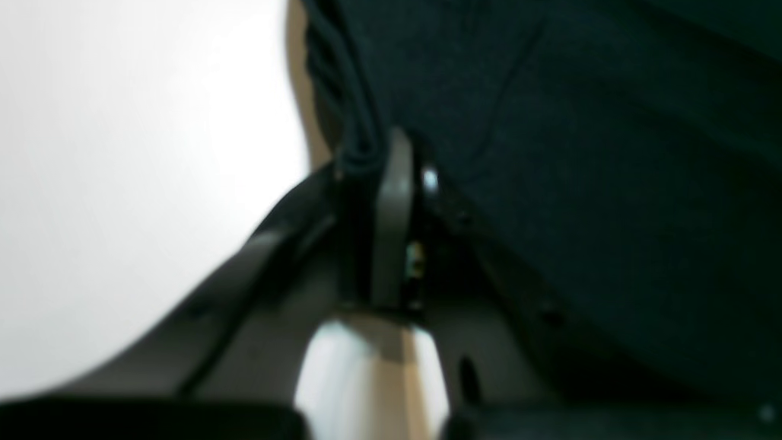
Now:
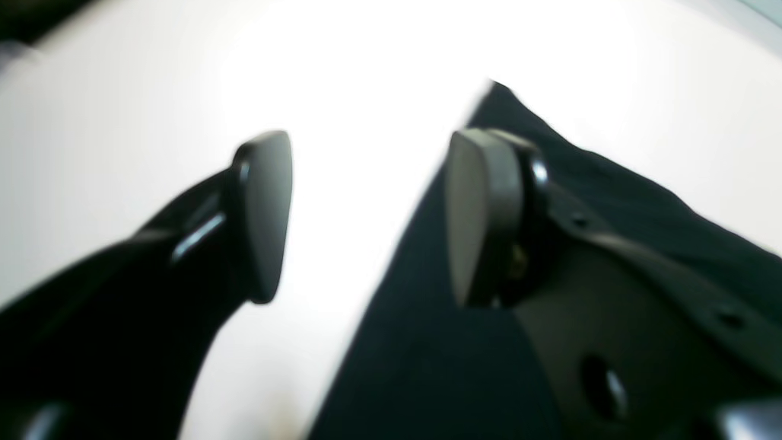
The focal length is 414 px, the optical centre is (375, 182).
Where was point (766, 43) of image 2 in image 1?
out of view
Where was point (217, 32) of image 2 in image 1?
out of view
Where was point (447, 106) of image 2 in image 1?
out of view
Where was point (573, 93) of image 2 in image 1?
out of view
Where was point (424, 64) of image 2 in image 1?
out of view
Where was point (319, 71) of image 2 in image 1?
out of view
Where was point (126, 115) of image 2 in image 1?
out of view
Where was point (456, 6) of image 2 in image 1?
out of view
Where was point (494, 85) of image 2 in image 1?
out of view
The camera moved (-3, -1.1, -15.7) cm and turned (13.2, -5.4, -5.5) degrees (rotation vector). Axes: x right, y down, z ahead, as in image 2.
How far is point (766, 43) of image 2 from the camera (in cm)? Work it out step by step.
In image 1: out of view, so can't triangulate
Depth ≈ 44.8 cm
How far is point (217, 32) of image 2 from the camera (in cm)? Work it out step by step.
In image 1: out of view, so can't triangulate
Depth ≈ 32.9 cm
